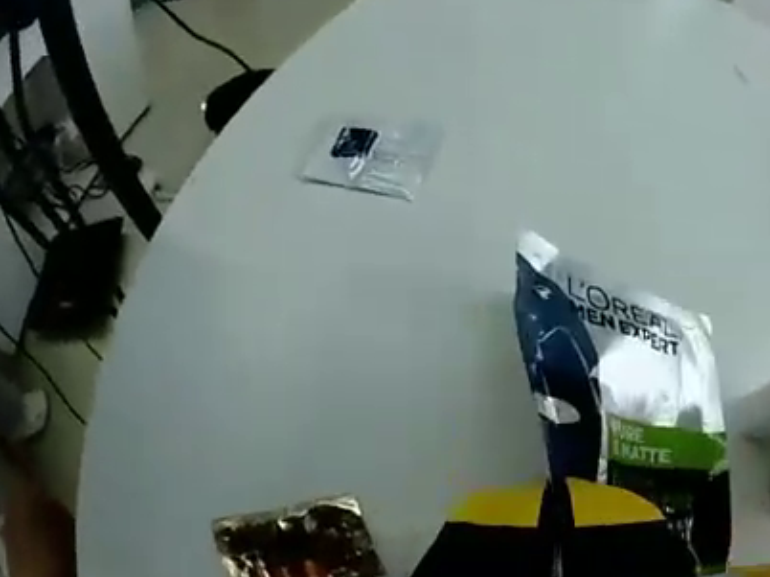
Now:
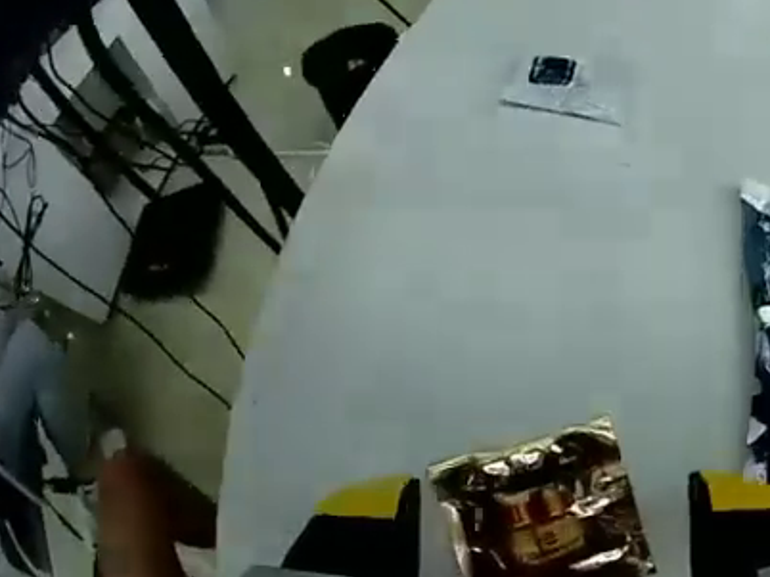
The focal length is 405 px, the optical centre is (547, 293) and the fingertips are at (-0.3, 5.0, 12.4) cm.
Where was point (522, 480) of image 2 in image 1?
[286, 544]
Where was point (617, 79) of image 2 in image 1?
[422, 149]
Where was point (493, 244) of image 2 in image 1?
[269, 320]
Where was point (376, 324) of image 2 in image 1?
[177, 393]
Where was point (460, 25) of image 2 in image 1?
[295, 93]
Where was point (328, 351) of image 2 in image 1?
[143, 416]
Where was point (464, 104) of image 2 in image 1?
[272, 177]
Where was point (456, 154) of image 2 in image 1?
[254, 228]
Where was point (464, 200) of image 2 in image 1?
[251, 275]
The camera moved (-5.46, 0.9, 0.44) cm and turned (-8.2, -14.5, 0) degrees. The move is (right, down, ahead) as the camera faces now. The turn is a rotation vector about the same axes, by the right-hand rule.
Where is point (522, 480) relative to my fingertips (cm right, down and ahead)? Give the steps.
In image 1: (286, 544)
Lens distortion: too large to triangulate
Depth ≈ 12.4 cm
Right of the camera ≈ -0.8 cm
Down from the camera ≈ 6.2 cm
From the fingertips = (right, down, depth) - fingertips = (-0.8, 6.2, 12.4) - (-0.3, 5.0, 12.4) = (-0.5, 1.2, 0.0) cm
If I closed now, would that point be between the fingertips? maybe
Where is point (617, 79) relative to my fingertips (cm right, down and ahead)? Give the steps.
In image 1: (422, 149)
Lens distortion: too large to triangulate
Depth ≈ 19.3 cm
Right of the camera ≈ 3.8 cm
Down from the camera ≈ -11.5 cm
From the fingertips = (right, down, depth) - fingertips = (3.8, -11.5, 19.3) - (-0.3, 5.0, 12.4) = (4.1, -16.5, 6.9) cm
If I closed now, would that point be between the fingertips? no
